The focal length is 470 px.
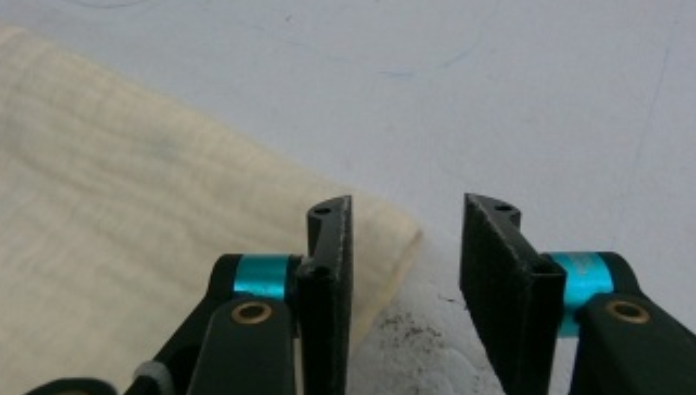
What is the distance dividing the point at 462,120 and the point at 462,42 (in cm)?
4.5

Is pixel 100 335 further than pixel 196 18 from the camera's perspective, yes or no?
No

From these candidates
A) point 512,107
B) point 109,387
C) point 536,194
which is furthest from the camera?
point 512,107

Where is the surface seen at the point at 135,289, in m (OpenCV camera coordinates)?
(-0.060, 0.026, 0.133)

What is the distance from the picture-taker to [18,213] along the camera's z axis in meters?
0.15

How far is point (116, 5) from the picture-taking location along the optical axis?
0.21 meters

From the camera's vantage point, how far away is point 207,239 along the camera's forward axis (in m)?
0.14

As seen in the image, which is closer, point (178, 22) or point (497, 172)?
point (497, 172)

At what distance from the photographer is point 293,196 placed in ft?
0.39

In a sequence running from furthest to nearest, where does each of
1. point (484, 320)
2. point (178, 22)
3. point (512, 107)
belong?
1. point (178, 22)
2. point (512, 107)
3. point (484, 320)

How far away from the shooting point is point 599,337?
6.1cm

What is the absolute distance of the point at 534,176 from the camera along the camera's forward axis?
0.513ft

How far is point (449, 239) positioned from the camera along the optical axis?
142mm

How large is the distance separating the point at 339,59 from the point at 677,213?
132mm

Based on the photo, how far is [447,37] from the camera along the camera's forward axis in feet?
0.65

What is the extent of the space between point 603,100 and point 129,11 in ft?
0.65

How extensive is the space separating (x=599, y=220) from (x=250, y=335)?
124mm

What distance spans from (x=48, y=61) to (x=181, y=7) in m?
0.07

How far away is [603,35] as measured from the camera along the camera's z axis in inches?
7.90

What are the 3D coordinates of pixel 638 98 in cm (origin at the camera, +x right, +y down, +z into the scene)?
(11.1, -3.8, 17.8)

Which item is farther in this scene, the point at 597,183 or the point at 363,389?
the point at 597,183

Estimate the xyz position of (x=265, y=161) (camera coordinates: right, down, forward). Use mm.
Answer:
(-24, -10, 138)

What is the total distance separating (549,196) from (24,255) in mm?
162
